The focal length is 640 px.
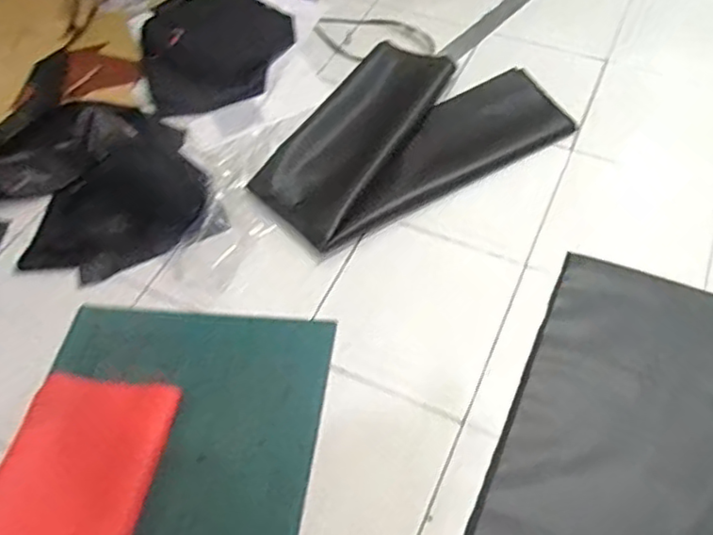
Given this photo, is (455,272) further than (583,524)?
Yes

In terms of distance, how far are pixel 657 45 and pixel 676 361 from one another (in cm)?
113.0

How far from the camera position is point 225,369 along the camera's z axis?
145.6 centimetres

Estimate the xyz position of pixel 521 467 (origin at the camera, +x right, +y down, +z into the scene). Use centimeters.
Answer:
(32.4, 38.1, 127.2)

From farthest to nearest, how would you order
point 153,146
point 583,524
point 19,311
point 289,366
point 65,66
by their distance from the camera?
point 65,66
point 153,146
point 19,311
point 289,366
point 583,524

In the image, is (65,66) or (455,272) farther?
(65,66)

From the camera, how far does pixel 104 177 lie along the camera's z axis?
1.734 metres

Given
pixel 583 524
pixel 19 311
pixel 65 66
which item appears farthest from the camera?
pixel 65 66

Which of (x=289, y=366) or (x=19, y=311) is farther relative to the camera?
(x=19, y=311)

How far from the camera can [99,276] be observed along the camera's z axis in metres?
1.637

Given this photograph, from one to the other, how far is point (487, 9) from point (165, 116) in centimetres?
111.2

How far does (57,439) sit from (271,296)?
49.5 centimetres

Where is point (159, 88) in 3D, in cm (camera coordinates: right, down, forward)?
(-59.2, -55.4, 198.7)

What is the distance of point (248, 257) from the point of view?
1588 millimetres

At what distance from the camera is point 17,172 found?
5.824 ft

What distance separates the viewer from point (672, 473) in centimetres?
122.0

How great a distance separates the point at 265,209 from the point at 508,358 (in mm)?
710

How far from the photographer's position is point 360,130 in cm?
176.6

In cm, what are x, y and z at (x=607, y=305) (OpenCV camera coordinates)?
(57.8, 8.6, 143.5)

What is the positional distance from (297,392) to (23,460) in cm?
53.7

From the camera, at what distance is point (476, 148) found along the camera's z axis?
5.542 feet

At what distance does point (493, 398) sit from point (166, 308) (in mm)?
777

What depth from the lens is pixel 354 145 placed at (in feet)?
5.674
